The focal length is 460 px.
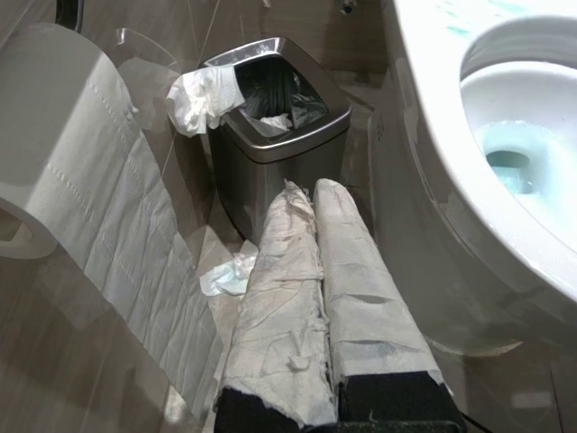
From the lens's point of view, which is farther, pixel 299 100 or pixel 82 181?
pixel 299 100

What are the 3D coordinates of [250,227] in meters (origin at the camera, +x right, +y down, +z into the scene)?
(-0.071, 0.021, 0.841)

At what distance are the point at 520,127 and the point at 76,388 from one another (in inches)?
26.16

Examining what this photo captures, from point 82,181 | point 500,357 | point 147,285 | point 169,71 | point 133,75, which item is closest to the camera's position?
point 82,181

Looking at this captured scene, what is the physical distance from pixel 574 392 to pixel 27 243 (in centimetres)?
82.0

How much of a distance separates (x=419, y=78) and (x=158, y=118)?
0.331 metres

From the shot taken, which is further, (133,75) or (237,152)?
(237,152)

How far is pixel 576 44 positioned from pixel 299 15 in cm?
63.3

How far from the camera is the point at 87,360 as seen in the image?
1.482 feet

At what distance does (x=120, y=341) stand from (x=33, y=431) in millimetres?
159

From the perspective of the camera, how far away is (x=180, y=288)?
413 millimetres

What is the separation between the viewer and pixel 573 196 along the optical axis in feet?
2.123

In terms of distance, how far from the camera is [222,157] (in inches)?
29.60

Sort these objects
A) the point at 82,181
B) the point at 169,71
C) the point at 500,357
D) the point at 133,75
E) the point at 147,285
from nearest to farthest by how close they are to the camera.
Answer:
1. the point at 82,181
2. the point at 147,285
3. the point at 133,75
4. the point at 169,71
5. the point at 500,357

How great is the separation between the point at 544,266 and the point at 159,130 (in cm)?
47.1

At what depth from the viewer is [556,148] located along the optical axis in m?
0.684

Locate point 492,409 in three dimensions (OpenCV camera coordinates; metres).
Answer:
(0.315, 0.299, 0.723)

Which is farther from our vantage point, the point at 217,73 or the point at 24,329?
the point at 217,73

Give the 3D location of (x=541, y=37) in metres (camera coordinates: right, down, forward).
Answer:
(0.322, -0.229, 0.606)

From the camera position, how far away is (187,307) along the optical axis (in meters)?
0.439

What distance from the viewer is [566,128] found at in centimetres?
67.3

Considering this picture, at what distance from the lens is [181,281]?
416 mm

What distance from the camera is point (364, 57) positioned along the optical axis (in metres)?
1.156
